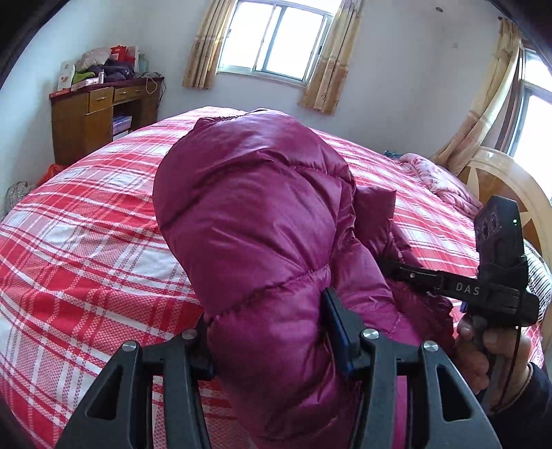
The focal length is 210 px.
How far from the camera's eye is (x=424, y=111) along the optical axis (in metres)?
1.696

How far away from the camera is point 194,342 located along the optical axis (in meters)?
0.075

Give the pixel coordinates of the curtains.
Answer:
[204, 45]

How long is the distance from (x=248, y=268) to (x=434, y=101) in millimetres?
2822

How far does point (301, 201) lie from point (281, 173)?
0.75 inches

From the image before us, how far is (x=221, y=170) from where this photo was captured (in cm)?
10.7

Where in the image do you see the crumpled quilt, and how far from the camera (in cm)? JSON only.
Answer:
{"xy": [438, 180], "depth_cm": 94.4}

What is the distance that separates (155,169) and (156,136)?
24.1 centimetres

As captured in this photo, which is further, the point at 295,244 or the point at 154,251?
the point at 154,251

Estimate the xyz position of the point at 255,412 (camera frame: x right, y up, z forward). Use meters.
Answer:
(-0.011, -0.078, 0.072)

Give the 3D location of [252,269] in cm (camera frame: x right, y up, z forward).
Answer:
(-1.1, -1.3, 8.8)

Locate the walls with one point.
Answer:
(396, 69)

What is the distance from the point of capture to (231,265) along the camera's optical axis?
0.088m

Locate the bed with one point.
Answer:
(86, 241)

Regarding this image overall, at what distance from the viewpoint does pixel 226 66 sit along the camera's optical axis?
1.663m

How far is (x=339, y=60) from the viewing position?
1459 mm

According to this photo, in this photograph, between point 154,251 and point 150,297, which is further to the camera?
point 154,251

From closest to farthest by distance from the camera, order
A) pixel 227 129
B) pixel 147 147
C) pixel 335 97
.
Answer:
pixel 227 129 → pixel 147 147 → pixel 335 97

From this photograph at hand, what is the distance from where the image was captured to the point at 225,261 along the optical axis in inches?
3.50

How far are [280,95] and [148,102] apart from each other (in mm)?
1385

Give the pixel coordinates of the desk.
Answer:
(100,117)

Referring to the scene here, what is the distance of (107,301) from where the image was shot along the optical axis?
0.143 meters

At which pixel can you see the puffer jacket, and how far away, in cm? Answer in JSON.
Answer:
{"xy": [262, 221], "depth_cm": 9.6}
